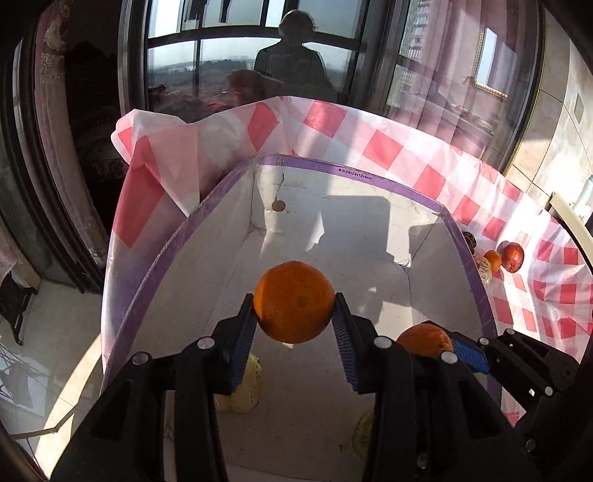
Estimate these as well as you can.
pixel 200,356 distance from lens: 0.069m
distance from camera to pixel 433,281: 0.232m
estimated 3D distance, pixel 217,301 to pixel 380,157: 0.338m
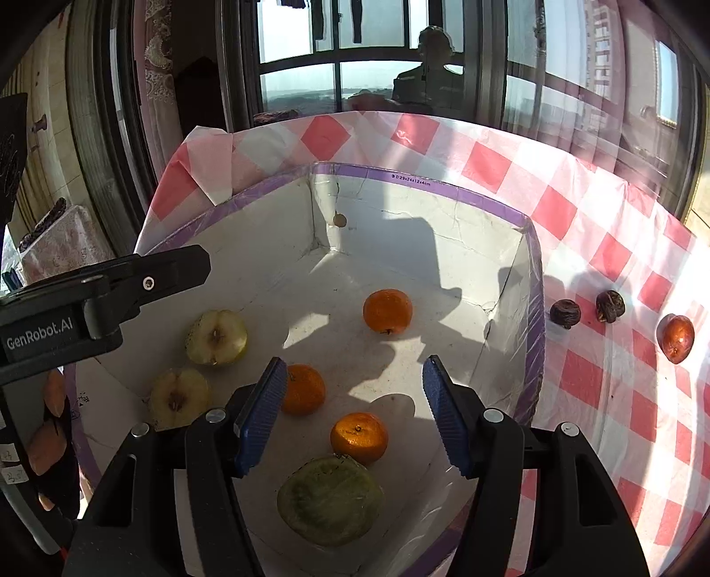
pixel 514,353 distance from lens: 0.129m
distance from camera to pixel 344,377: 0.225m
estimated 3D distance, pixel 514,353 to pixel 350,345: 0.151m
